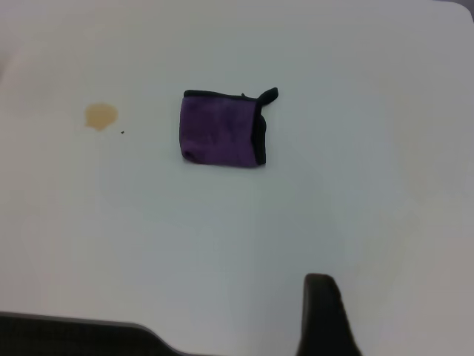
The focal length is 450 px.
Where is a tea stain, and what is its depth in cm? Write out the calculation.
Pixel: (101, 114)
Endpoints: (86, 117), (116, 117)
Span in pixels = 116 - 86 = 30 px
Actual span ~ 4.0 cm
Distance from the camera = focal length * actual span / span in pixels = 450 * 4.0 / 30 = 60.0 cm
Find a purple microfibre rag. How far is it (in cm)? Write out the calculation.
Pixel: (223, 127)
Endpoints: (180, 122), (265, 127)
Span in pixels = sqrt((265 - 180)**2 + (127 - 122)**2) = 85 px
Actual span ~ 10.9 cm
Distance from the camera = focal length * actual span / span in pixels = 450 * 10.9 / 85 = 57.7 cm
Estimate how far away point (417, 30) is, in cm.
70.5
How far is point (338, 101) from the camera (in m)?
0.63
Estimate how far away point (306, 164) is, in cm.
57.2
